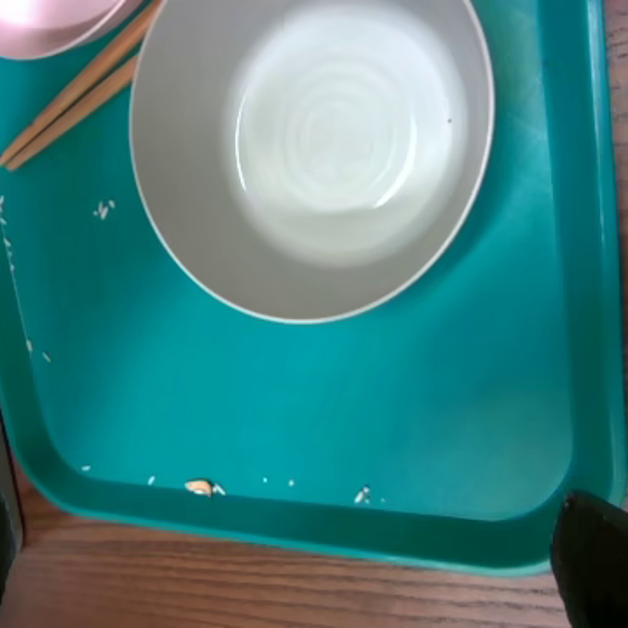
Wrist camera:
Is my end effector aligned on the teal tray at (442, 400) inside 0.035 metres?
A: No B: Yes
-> A
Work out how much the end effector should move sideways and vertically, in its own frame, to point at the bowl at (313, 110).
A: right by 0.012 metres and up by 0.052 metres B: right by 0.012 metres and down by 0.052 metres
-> A
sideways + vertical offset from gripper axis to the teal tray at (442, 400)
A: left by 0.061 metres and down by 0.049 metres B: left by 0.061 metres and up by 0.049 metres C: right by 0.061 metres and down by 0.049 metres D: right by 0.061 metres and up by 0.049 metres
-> C
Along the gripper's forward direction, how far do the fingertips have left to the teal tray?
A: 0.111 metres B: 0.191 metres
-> A
